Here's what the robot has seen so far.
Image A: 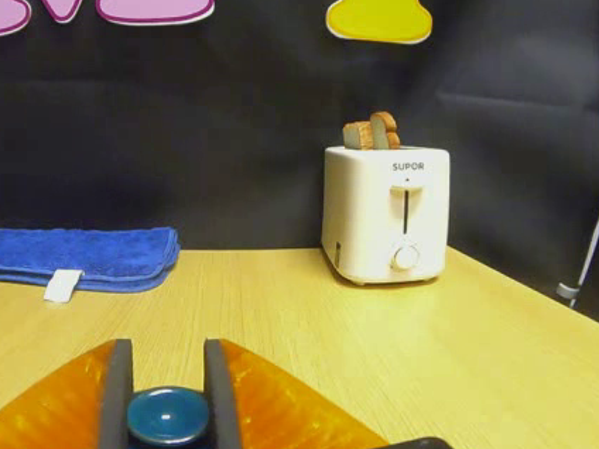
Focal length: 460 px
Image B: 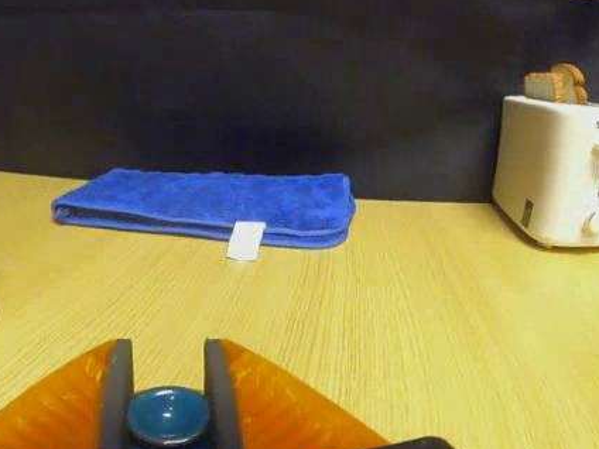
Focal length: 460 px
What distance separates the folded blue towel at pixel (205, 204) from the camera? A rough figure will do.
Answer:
I'd estimate 569 millimetres.
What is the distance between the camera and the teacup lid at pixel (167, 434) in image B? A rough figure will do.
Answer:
I'd say 100 millimetres.
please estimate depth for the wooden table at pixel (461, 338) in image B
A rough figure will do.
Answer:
The camera is 326 millimetres from the wooden table at pixel (461, 338) in image B.
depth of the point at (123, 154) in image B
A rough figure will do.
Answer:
I'd say 662 millimetres.
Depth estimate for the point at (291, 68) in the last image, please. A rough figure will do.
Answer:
The camera is 577 millimetres from the point at (291, 68) in the last image.
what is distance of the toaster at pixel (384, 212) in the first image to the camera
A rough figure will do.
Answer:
Roughly 506 millimetres from the viewpoint.
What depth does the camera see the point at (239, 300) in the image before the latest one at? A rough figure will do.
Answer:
It's about 508 millimetres away.
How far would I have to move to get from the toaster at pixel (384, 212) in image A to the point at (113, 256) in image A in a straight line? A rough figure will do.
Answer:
About 349 millimetres.
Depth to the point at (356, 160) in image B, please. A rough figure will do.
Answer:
Maybe 656 millimetres.
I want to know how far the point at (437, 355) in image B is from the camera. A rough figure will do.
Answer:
Estimated at 306 millimetres.
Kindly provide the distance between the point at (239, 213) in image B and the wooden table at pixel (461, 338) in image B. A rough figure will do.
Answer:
My estimate is 314 millimetres.
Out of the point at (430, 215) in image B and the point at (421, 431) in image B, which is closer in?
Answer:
the point at (421, 431) in image B
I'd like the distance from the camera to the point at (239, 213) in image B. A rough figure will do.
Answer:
Close to 539 millimetres.
